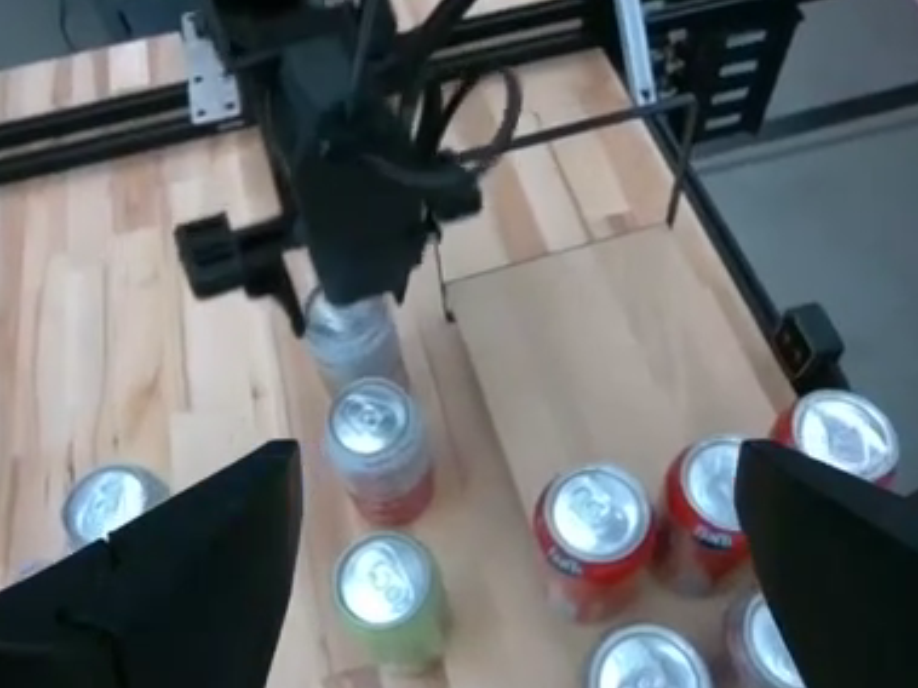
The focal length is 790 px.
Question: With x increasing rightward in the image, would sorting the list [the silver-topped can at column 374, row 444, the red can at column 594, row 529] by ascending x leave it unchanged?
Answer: Yes.

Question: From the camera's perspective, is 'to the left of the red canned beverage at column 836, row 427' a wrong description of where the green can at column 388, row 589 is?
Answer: No.

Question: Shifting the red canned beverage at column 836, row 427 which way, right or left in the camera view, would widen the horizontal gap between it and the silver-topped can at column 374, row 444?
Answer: Right.

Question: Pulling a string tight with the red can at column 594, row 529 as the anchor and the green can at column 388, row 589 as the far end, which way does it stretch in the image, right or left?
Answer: Left.

